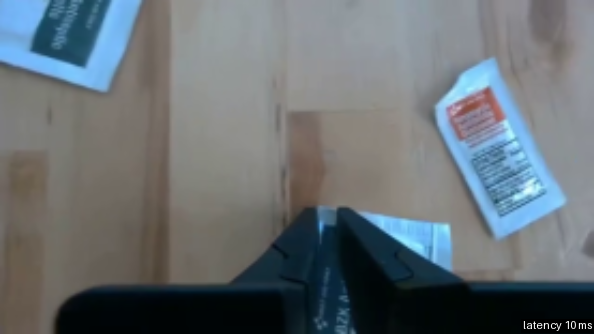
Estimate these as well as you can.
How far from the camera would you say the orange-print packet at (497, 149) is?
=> 0.119 metres
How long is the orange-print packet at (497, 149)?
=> 0.064 metres
